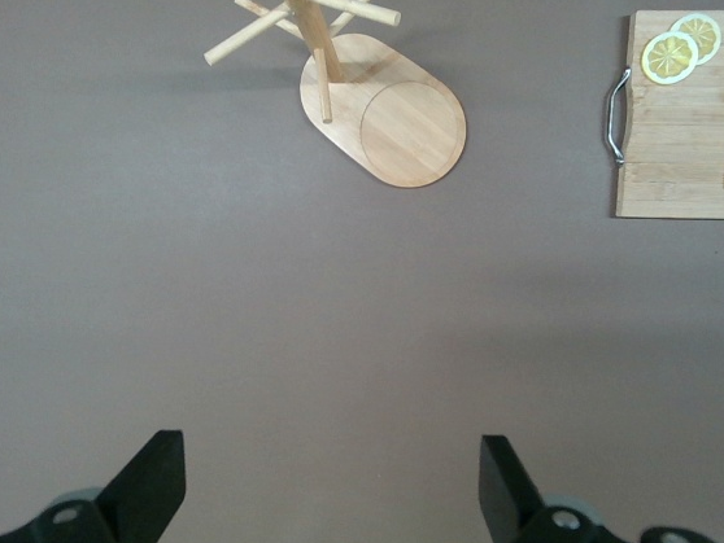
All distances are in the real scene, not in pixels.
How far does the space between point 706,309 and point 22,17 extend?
36.97 inches

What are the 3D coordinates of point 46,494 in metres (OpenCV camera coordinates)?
(-0.446, 0.315, 0.706)

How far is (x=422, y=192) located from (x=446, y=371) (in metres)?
0.233

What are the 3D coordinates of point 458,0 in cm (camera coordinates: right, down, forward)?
(11.6, -32.7, 60.3)

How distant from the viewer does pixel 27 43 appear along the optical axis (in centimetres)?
63.6

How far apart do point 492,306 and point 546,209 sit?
0.139 m

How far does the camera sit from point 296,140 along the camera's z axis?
63.3 centimetres

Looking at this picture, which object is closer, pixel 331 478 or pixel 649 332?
pixel 649 332

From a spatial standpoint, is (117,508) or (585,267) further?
(585,267)

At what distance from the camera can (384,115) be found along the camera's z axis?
61.5 cm

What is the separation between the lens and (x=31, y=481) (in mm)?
705

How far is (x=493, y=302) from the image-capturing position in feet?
2.105

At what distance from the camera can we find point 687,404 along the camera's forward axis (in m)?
0.643

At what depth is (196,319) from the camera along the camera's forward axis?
66.6 centimetres

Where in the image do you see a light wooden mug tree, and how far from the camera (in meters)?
(393, 125), 0.615 meters

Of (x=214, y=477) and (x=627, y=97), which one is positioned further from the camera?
(x=214, y=477)

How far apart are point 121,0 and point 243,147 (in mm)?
235

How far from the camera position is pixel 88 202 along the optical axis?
65.6 cm
